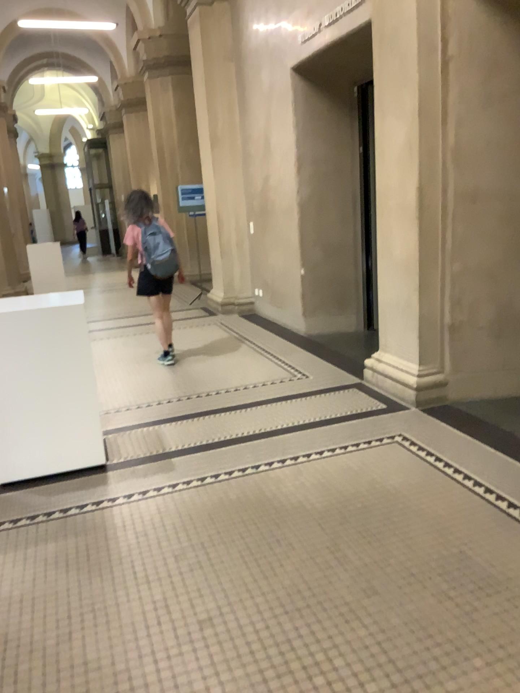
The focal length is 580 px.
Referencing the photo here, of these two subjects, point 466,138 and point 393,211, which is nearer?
point 466,138

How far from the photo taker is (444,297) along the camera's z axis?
4004 millimetres

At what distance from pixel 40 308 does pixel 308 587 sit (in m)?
2.03

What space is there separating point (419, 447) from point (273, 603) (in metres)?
1.54

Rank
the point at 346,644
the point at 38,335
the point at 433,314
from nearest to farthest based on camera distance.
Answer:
the point at 346,644
the point at 38,335
the point at 433,314

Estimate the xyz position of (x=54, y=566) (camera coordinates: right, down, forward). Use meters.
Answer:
(-0.88, 0.97, 2.46)

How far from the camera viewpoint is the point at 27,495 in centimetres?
310

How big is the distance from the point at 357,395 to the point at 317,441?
861mm

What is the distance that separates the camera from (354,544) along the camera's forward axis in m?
2.47

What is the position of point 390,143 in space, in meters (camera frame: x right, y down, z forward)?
(0.91, -1.35, 3.99)

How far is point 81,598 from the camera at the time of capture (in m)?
2.24

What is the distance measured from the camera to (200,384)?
189 inches

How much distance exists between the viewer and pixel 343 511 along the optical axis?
8.96 feet

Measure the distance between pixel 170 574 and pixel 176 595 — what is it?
14cm

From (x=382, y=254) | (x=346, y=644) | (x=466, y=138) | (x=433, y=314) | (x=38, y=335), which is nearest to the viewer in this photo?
(x=346, y=644)

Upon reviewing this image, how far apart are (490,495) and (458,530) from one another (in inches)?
15.2

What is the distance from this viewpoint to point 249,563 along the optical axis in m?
2.39

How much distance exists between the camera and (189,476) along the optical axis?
320 cm

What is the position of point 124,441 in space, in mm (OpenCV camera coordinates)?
(-869, 663, 3732)

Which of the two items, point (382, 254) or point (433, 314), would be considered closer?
point (433, 314)

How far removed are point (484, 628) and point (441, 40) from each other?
3.30 meters

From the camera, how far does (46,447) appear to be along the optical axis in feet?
10.9

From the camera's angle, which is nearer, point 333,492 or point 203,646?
point 203,646
